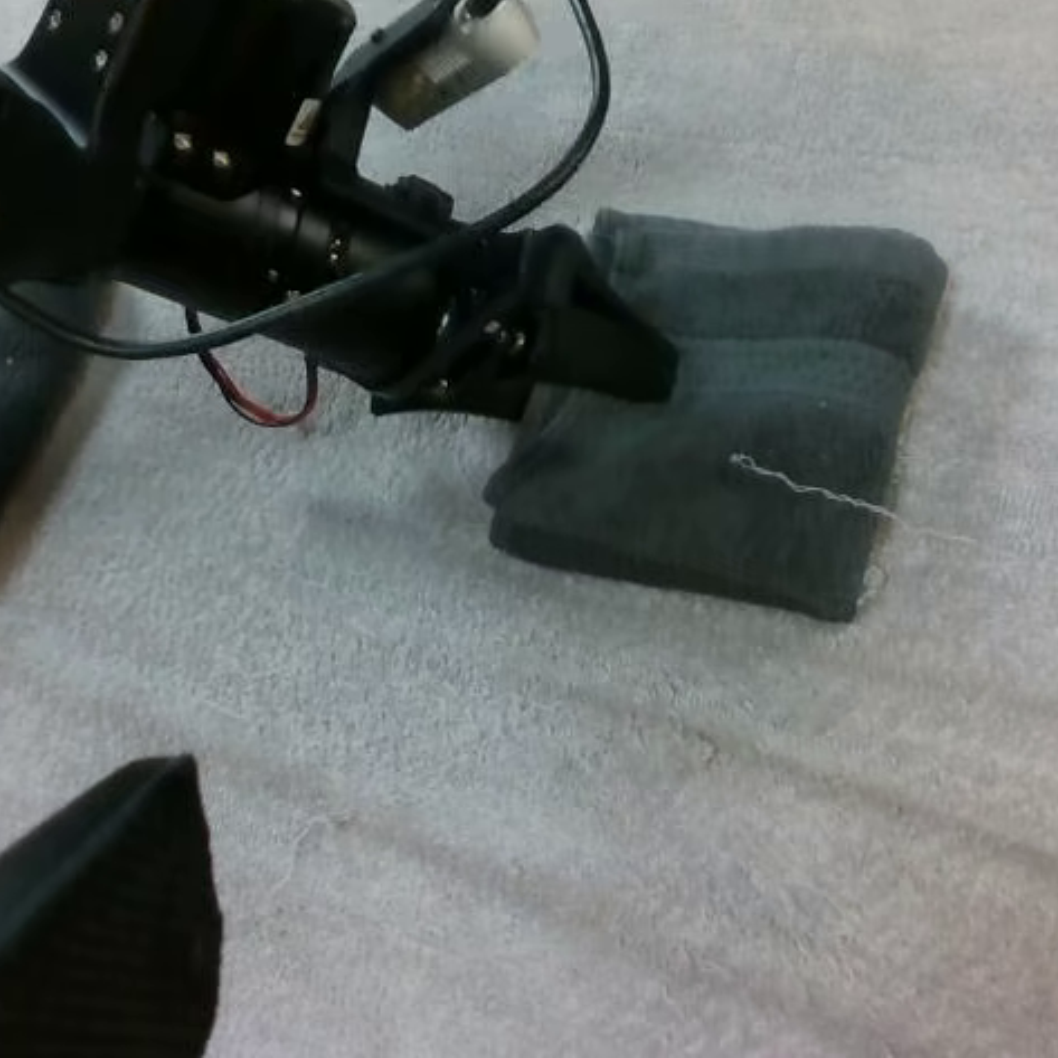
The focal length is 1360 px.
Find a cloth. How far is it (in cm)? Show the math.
Position in the image: (797, 329)
Opposite edges: (662, 584), (758, 233)
Size in pixels = √((758 - 662)² + (584 - 233)²) = 364 px
Physical size ≈ 14.2 cm
Depth = focal length × physical size / size in pixels = 1360 × 14.2 / 364 = 53.1 cm
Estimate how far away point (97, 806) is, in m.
0.091
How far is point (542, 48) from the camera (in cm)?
62.0
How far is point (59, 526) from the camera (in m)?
0.581
